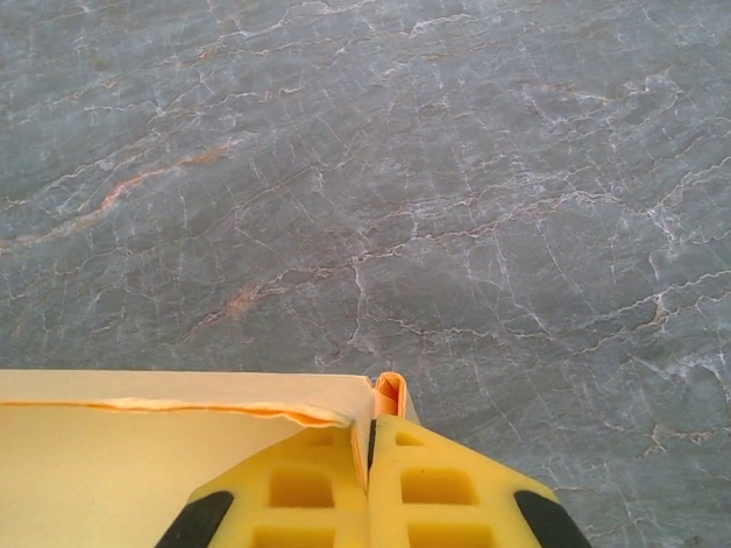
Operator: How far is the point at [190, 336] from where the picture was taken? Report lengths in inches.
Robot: About 8.9 inches from the camera.
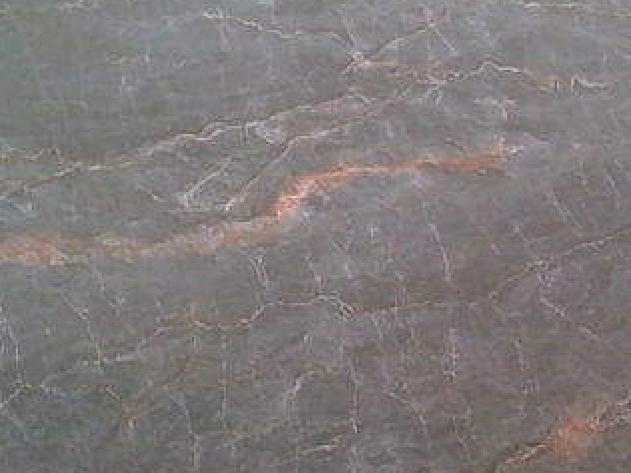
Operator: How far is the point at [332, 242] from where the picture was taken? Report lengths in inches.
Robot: About 9.8 inches from the camera.
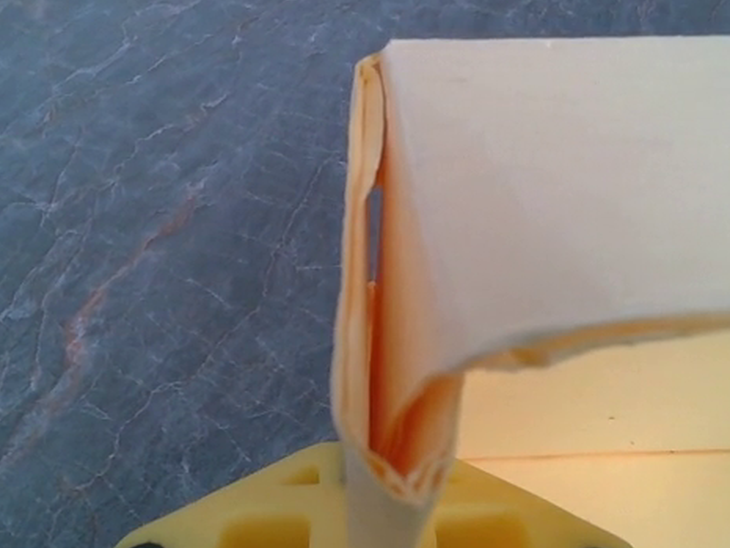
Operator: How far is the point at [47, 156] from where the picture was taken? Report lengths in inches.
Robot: About 10.6 inches from the camera.
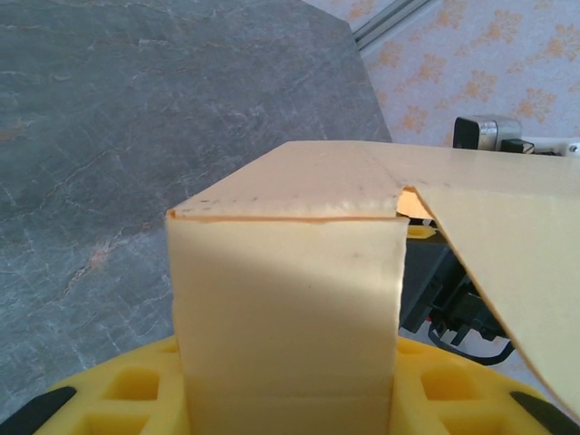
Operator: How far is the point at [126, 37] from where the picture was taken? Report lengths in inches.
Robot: About 12.7 inches from the camera.
